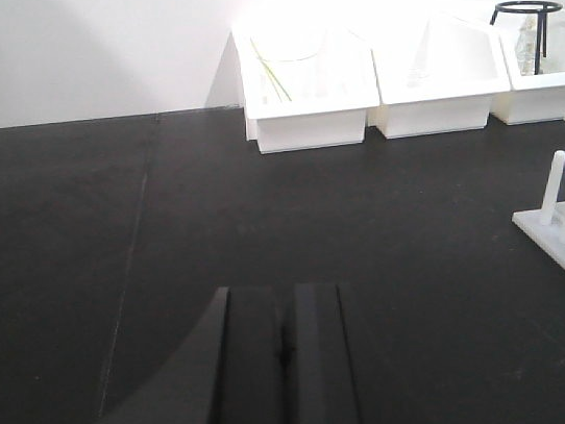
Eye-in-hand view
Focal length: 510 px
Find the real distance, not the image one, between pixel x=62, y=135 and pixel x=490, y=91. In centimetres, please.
The distance is about 57.3 cm.
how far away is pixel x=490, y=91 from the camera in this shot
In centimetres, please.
60.6 cm, roughly.
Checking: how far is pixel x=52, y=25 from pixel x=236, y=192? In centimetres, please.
That's roughly 40.4 cm.
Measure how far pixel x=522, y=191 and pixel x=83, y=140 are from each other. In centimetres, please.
55.2 cm or so.
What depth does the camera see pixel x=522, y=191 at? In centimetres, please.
About 50.9 cm.
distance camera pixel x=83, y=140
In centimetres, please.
About 70.6 cm.
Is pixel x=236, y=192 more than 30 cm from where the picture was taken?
Yes
